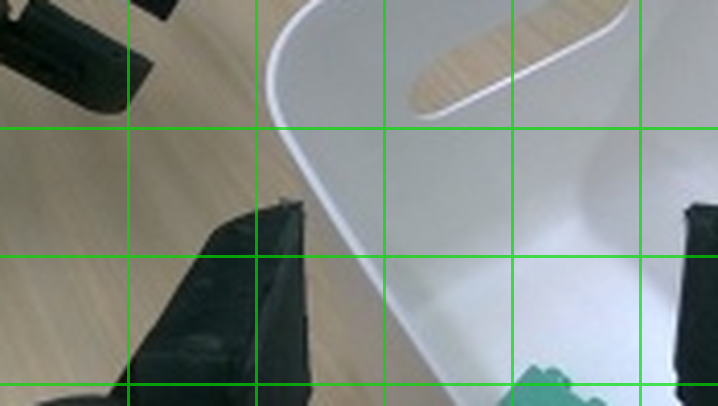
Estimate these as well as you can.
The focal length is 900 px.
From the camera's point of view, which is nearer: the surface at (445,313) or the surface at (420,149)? the surface at (420,149)
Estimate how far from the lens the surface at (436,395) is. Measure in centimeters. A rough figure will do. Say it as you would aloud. sixteen centimetres
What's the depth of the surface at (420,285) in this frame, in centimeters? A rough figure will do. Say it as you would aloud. thirty-two centimetres
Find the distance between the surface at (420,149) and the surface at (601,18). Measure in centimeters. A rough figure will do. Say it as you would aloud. eighteen centimetres
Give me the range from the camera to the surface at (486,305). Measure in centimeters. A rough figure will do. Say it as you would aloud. thirty-two centimetres
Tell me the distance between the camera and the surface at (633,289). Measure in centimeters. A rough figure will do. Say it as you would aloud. thirty-two centimetres
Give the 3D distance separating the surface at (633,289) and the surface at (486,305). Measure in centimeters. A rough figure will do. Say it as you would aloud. five centimetres
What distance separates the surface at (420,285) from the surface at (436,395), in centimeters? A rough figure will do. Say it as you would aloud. sixteen centimetres
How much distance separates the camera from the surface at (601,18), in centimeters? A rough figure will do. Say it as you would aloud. forty-one centimetres
